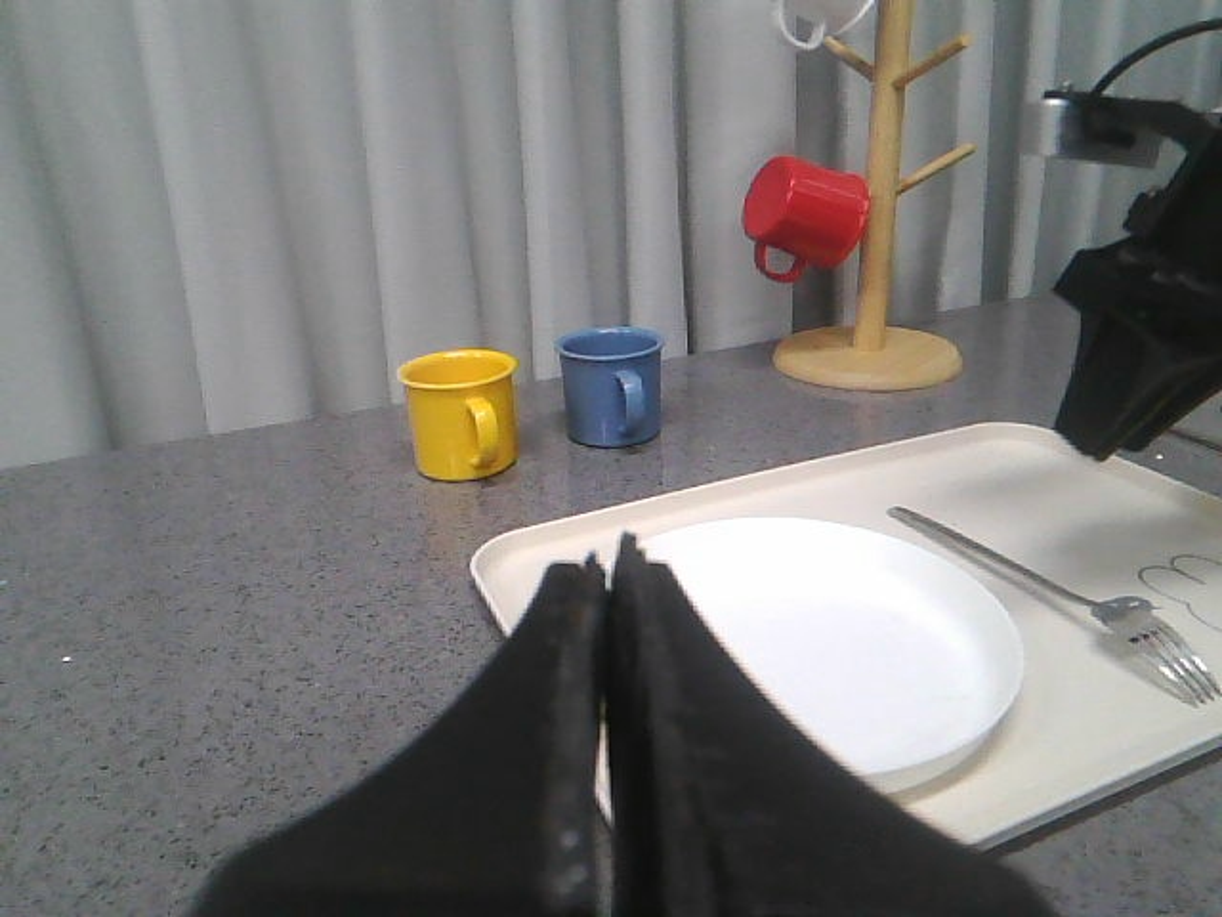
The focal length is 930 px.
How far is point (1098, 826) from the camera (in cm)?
31.4
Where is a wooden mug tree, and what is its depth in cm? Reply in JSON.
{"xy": [871, 358], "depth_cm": 77.2}
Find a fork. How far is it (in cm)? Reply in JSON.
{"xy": [1127, 616], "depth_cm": 42.2}
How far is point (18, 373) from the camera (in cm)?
65.3
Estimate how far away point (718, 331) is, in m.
0.861
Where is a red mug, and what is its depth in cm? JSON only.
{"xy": [804, 209], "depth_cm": 69.0}
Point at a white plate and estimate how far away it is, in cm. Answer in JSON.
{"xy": [875, 644], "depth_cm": 40.8}
